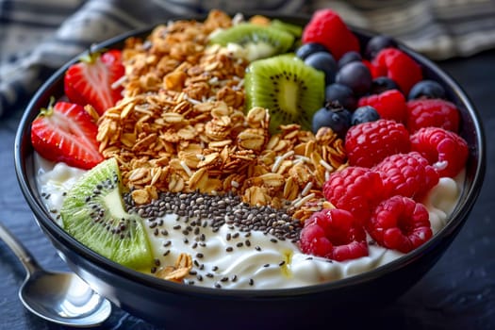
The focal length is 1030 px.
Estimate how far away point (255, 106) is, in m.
0.397
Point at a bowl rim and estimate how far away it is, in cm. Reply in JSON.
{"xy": [210, 291], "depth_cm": 31.7}
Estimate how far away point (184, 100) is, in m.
0.388
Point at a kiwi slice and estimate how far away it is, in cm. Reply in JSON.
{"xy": [106, 218], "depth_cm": 35.0}
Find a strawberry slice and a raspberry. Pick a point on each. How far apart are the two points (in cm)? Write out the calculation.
Strawberry slice: at (66, 135), depth ≈ 38.2 cm
Raspberry: at (333, 236), depth ≈ 34.5 cm
Difference across the image ≈ 10.3 cm
Depth difference = 38.2 - 34.5 = 3.7 cm
Total distance = √(difference across the image² + depth difference²) = √(10.3² + 3.7²) = 10.9 cm
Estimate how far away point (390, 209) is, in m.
0.344
